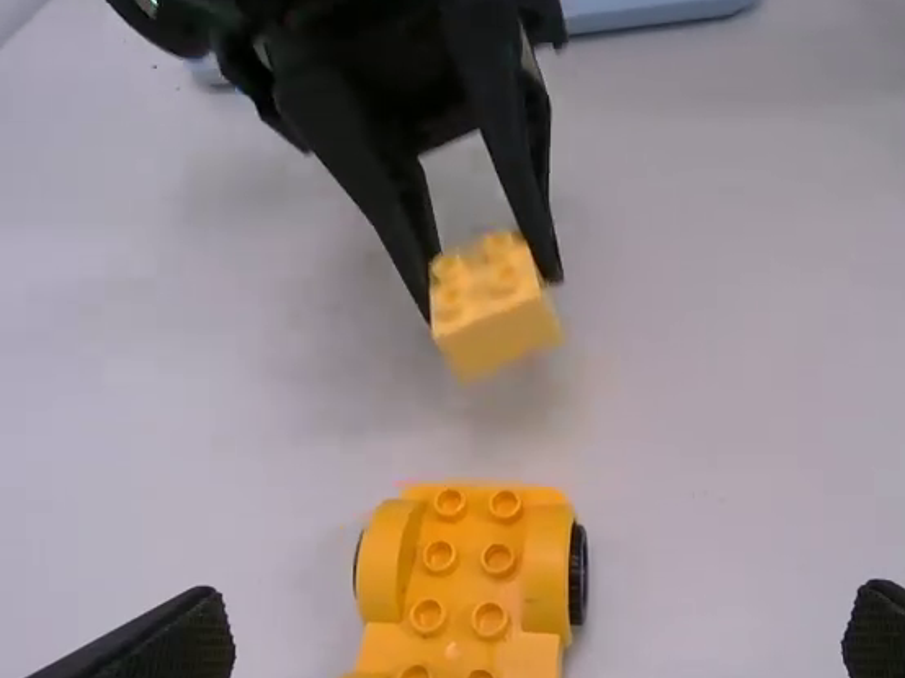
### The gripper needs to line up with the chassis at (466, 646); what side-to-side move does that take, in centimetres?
Left: 1.8 centimetres

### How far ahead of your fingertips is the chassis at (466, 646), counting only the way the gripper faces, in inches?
Approximately 1.7 inches

